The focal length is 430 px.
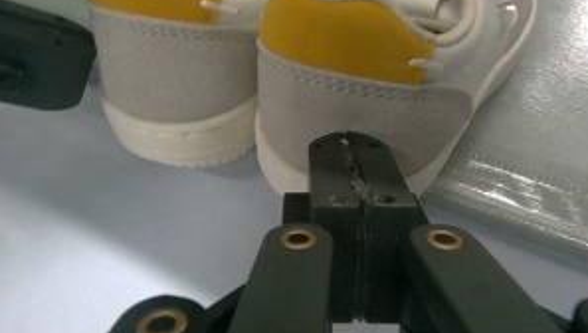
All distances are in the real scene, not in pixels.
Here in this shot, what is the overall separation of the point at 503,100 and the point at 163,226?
0.463 ft

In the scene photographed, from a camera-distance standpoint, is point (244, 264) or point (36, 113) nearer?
point (244, 264)

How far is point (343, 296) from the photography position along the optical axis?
0.079m

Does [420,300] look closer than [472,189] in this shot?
Yes

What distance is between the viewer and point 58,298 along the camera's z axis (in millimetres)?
150

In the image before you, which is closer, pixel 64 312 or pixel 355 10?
pixel 355 10

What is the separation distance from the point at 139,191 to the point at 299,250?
4.62 inches

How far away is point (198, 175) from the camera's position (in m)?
0.170

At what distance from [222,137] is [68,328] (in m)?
0.079

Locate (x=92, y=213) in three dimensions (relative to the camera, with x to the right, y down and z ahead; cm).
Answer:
(-7.7, 1.8, 16.7)

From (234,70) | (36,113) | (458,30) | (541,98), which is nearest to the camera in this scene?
(458,30)

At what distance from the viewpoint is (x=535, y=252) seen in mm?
135

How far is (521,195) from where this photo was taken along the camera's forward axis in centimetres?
14.6

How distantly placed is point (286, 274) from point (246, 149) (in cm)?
9.7

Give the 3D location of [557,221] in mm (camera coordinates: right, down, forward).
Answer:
(86, 18, 139)

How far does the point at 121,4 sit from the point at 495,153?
0.136m

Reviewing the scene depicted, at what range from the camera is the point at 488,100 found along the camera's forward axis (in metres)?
0.170

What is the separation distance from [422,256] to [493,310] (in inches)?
0.54

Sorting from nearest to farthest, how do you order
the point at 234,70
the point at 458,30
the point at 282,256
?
the point at 282,256 → the point at 458,30 → the point at 234,70

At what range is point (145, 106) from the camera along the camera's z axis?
14.2 centimetres

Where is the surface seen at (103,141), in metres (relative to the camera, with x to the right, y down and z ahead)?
(-0.081, -0.011, 0.186)

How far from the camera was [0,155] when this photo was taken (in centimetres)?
18.9

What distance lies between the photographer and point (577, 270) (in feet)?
0.428
